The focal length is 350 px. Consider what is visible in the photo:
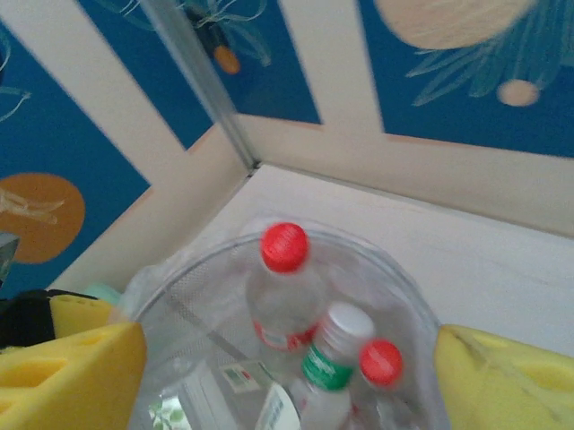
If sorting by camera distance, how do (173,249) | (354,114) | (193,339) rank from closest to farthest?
(193,339)
(354,114)
(173,249)

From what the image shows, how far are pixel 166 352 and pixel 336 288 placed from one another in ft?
0.56

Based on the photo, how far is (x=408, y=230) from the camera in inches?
23.52

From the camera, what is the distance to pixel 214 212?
879 millimetres

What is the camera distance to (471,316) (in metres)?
0.47

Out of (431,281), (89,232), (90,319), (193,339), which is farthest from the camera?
(89,232)

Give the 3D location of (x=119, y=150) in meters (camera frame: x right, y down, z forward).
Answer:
(-0.321, -0.126, 0.681)

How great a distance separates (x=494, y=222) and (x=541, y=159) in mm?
133

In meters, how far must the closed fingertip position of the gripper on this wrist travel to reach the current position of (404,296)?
0.16

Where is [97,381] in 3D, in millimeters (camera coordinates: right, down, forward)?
(-39, 35, 73)

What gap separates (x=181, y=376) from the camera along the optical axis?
0.29 m

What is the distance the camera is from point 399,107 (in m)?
0.52

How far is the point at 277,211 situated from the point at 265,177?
0.410ft

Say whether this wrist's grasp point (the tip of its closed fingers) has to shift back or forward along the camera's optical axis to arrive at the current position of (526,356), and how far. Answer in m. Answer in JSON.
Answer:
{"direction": "back", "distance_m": 0.022}

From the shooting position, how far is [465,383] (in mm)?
80

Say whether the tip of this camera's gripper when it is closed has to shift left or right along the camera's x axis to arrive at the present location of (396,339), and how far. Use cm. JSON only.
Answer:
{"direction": "right", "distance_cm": 7.7}

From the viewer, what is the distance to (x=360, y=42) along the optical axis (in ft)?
1.57

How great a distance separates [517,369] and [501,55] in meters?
0.43

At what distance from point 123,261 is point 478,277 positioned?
2.192ft

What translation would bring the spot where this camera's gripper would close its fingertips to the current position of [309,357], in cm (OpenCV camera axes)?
(1.8, 8.1, 18.8)

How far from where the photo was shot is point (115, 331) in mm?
83

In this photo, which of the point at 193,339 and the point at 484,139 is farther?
the point at 484,139

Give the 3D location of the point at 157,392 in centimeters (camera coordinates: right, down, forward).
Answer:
(-10.3, 14.4, 28.2)

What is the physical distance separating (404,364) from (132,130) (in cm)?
64.5

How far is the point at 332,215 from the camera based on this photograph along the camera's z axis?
0.68 metres

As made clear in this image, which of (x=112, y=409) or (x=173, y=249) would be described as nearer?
(x=112, y=409)
